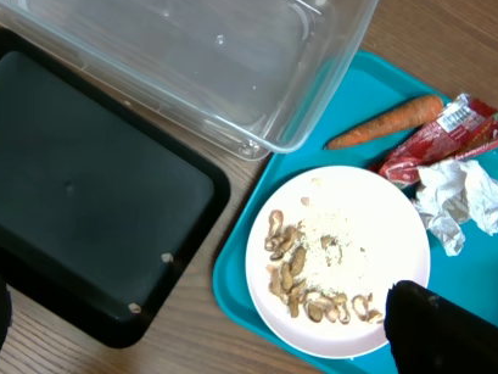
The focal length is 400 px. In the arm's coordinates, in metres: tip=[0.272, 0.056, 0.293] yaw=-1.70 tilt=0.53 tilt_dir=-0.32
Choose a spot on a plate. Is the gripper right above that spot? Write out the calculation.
Plate: at (343, 258)
Going straight down, the gripper lands at: (165, 209)
Offset right in the picture ≈ 0.178 m
Offset up in the picture ≈ -0.049 m
Picture right, in the arm's axes = (cos(yaw), sin(yaw)) = (cos(-1.70), sin(-1.70)) = (-0.129, -0.992)
Picture up, in the arm's axes = (-sin(yaw), cos(yaw)) = (0.992, -0.129)
Move = offset right · picture right + offset up · picture up = 0.178 · (-0.129, -0.992) + (-0.049) · (0.992, -0.129) = (-0.072, -0.170) m
Target = tip + move = (0.272, 0.056) + (-0.072, -0.170) = (0.200, -0.114) m
Length of the move = √((-0.072)² + (-0.170)²) = 0.185 m
Lined up (within 0.02 m)? 0.185 ≥ 0.02, so no
